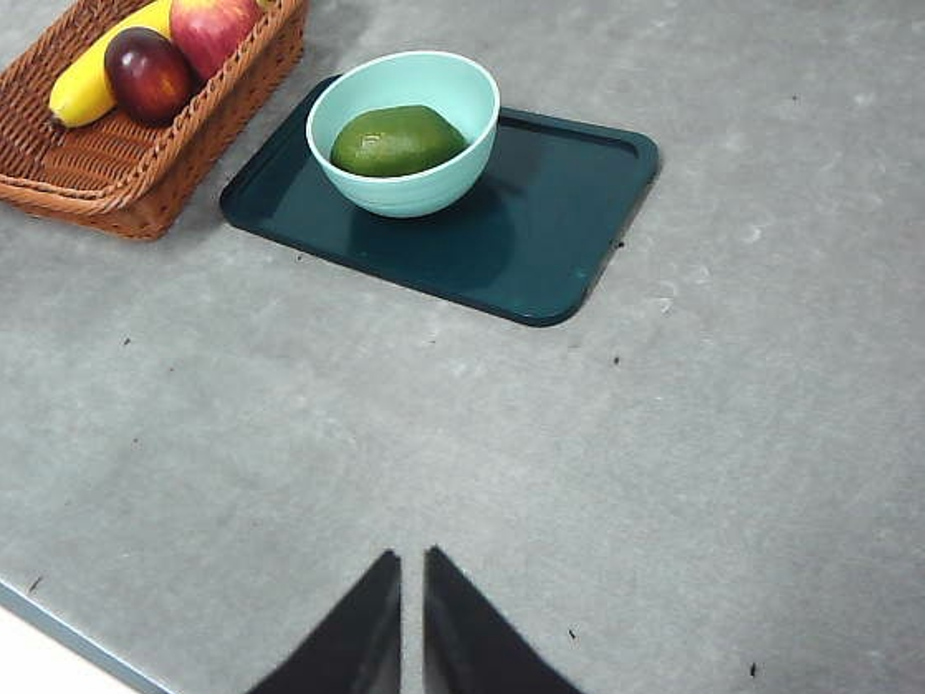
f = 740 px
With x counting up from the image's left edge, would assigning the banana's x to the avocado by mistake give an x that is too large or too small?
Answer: too small
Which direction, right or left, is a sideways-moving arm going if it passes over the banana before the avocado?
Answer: right
